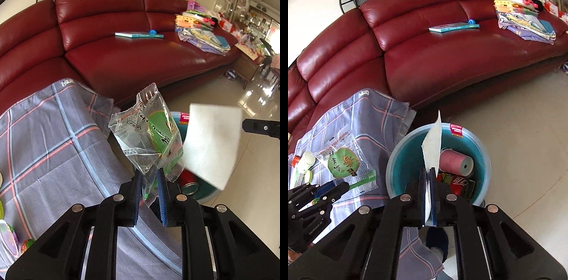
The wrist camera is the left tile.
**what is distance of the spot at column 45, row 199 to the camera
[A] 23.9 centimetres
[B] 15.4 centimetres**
[B]

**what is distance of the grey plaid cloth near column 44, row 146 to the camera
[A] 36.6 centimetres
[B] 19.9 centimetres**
[B]

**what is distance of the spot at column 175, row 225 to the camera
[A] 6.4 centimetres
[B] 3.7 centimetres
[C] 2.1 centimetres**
[A]

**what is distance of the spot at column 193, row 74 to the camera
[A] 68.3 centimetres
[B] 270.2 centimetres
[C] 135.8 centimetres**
[A]

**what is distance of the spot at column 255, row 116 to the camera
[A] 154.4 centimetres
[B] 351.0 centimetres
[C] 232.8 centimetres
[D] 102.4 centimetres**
[D]

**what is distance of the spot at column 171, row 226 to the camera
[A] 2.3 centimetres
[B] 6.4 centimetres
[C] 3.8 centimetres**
[B]

